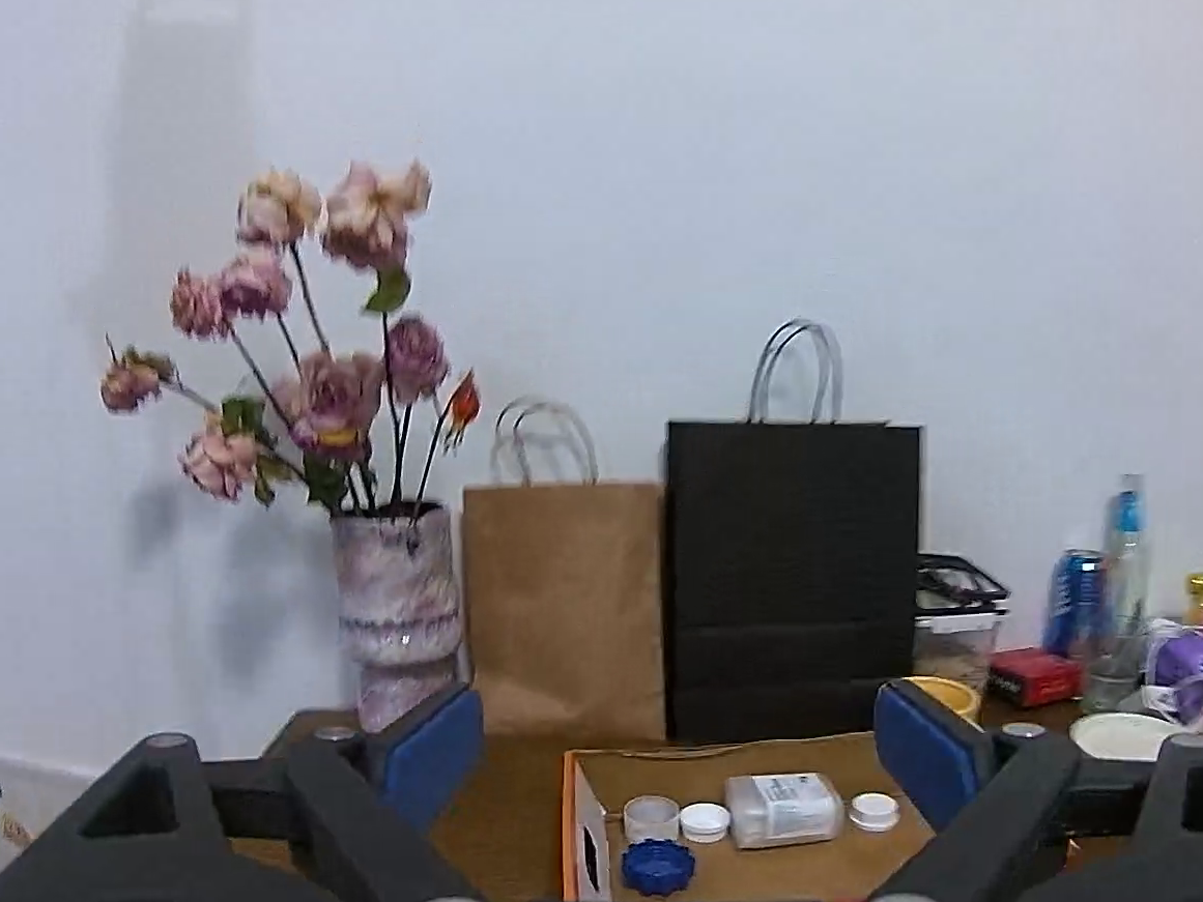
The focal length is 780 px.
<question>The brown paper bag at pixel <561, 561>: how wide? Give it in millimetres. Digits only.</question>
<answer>207</answer>
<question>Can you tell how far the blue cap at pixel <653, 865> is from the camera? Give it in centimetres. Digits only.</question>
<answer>52.8</answer>
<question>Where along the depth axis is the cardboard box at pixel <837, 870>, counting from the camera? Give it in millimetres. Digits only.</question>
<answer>546</answer>
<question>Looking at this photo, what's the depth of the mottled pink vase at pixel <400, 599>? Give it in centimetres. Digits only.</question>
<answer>71.5</answer>
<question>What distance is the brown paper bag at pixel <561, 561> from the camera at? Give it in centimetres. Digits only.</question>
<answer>79.1</answer>
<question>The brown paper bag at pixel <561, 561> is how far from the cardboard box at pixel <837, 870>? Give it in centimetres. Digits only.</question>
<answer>41.3</answer>
